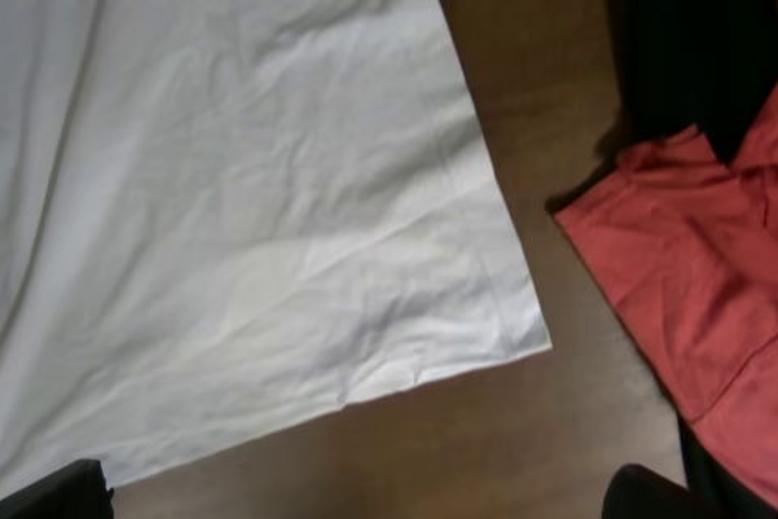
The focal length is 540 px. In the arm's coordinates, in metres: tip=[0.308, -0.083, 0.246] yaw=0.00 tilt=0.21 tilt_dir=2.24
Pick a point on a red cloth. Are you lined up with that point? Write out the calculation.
Red cloth: pixel (735, 254)
Where the gripper would land: (411, 246)
Gap right in the picture ≈ 0.172 m
Gap up in the picture ≈ 0.007 m
Picture right, in the arm's axes = (cos(yaw), sin(yaw)) = (cos(0.00), sin(0.00)) = (1.000, 0.000)
Picture up, in the arm's axes = (-sin(yaw), cos(yaw)) = (0.000, 1.000)
Move = gap right * picture right + gap up * picture up = 0.172 * (1.000, 0.000) + 0.007 * (0.000, 1.000) = (0.172, 0.007) m
New position = tip + move = (0.308, -0.083) + (0.172, 0.007) = (0.480, -0.076) m
Distance to move = sqrt(0.172^2 + 0.007^2) = 0.172 m
Lined up (within 0.02 m)? 0.172 >= 0.02, so no
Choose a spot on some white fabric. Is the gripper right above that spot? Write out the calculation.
White fabric: pixel (175, 241)
Where the gripper would land: (411, 246)
Gap right in the picture ≈ -0.159 m
Gap up in the picture ≈ -0.001 m
Picture right, in the arm's axes = (cos(yaw), sin(yaw)) = (cos(0.00), sin(0.00)) = (1.000, 0.000)
Picture up, in the arm's axes = (-sin(yaw), cos(yaw)) = (0.000, 1.000)
Move = gap right * picture right + gap up * picture up = -0.159 * (1.000, 0.000) + (-0.001) * (0.000, 1.000) = (-0.159, -0.001) m
New position = tip + move = (0.308, -0.083) + (-0.159, -0.001) = (0.149, -0.084) m
Distance to move = sqrt((-0.159)^2 + (-0.001)^2) = 0.159 m
Lined up (within 0.02 m)? 0.159 >= 0.02, so no
